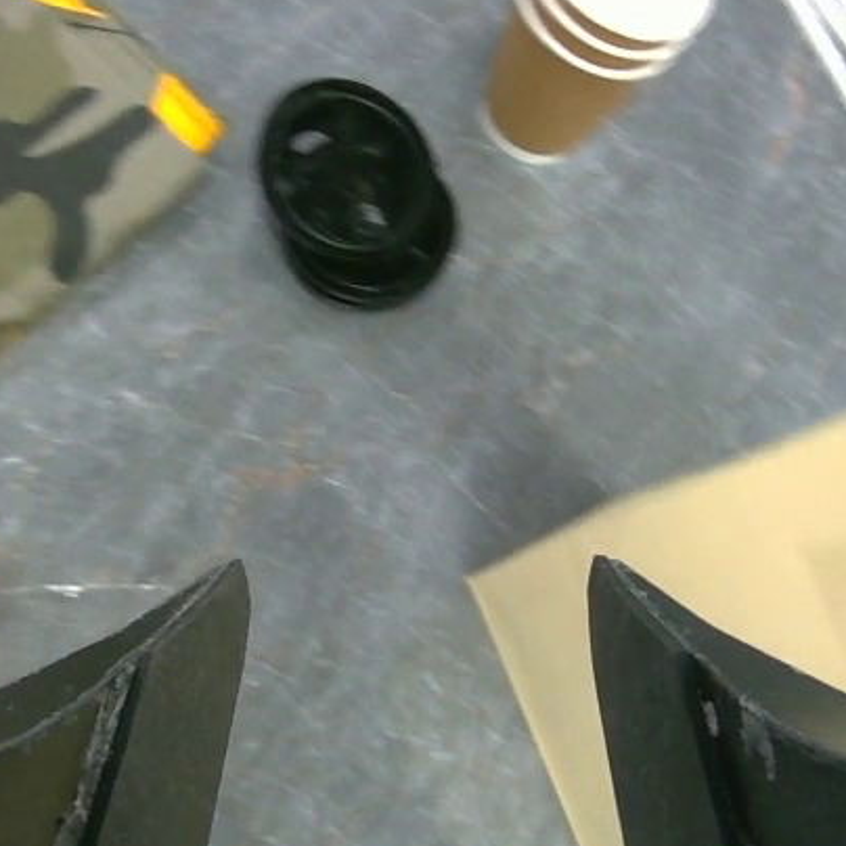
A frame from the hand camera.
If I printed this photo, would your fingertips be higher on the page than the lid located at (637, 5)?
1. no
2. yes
1.

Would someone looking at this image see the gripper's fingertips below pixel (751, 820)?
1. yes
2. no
2.

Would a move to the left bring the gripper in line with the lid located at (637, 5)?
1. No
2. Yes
1.

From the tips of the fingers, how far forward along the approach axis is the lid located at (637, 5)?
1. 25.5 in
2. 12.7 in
2.

